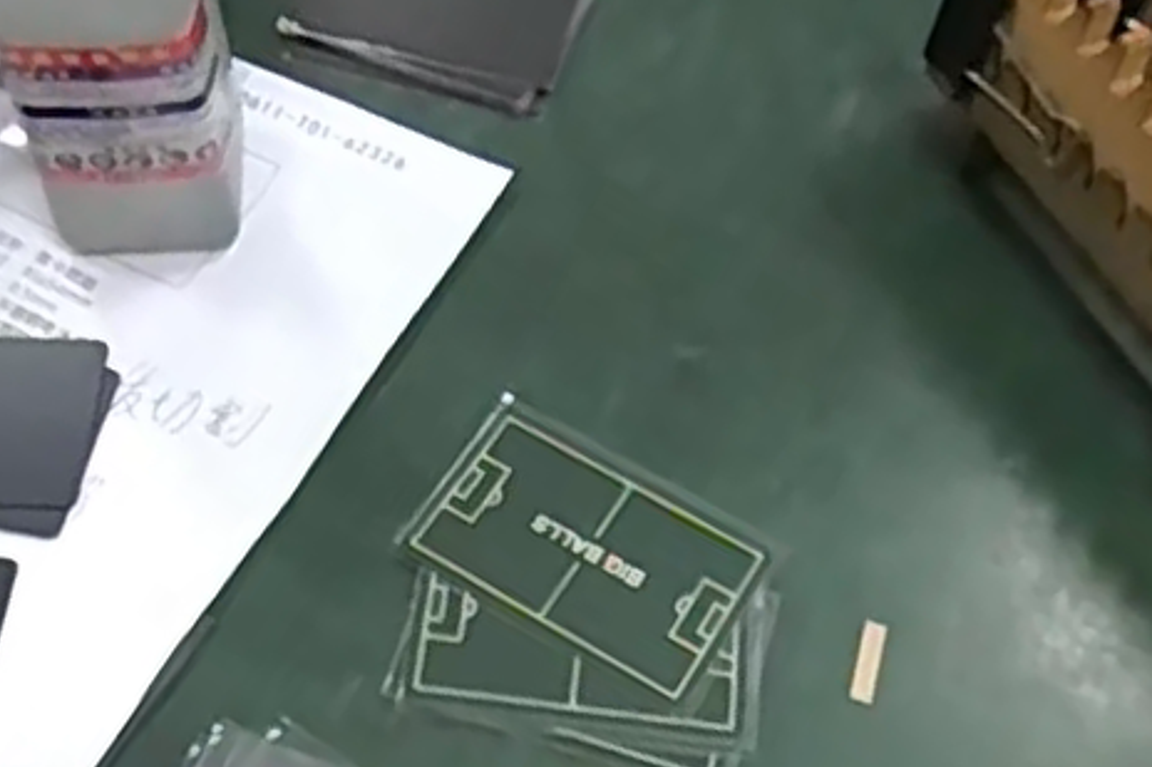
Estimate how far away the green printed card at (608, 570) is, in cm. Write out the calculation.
Edges: (449, 466), (728, 627)
True span ≈ 8.4 cm
Span in the image = √((728 - 449)² + (627 - 466)²) = 322 px
Focal length ≈ 1400 px
Distance = focal length · true span / span in the image = 1400 · 8.4 / 322 = 36.5 cm
